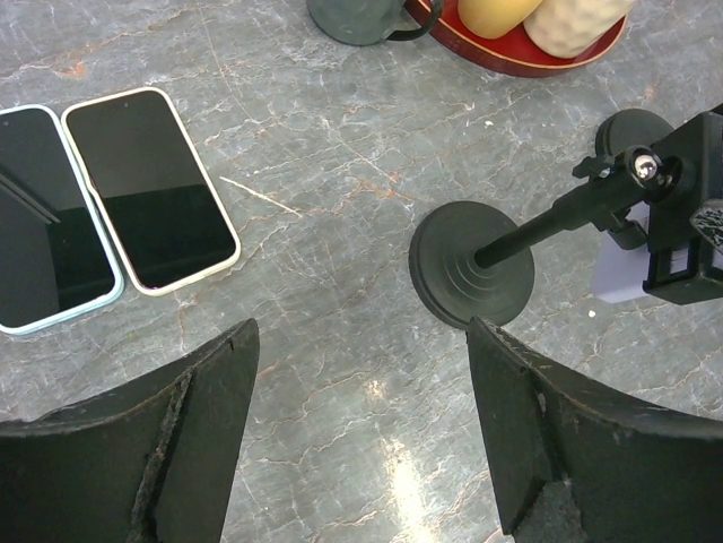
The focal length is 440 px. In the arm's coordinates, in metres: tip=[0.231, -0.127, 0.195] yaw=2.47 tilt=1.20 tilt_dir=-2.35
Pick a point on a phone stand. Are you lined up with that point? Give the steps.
Phone stand: pixel (470, 257)
Going straight down, the gripper lands at: (298, 373)
Gap right in the picture ≈ 0.135 m
Gap up in the picture ≈ 0.095 m
Picture right, in the arm's axes = (cos(yaw), sin(yaw)) = (cos(2.47), sin(2.47)) = (-0.783, 0.622)
Picture up, in the arm's axes = (-sin(yaw), cos(yaw)) = (-0.622, -0.783)
Move = gap right × picture right + gap up × picture up = 0.135 × (-0.783, 0.622) + 0.095 × (-0.622, -0.783) = (-0.165, 0.010) m
New position = tip + move = (0.231, -0.127) + (-0.165, 0.010) = (0.066, -0.117) m
Distance to move = √((-0.165)² + 0.010²) = 0.165 m
Lined up (within 0.02 m)? 0.165 ≥ 0.02, so no
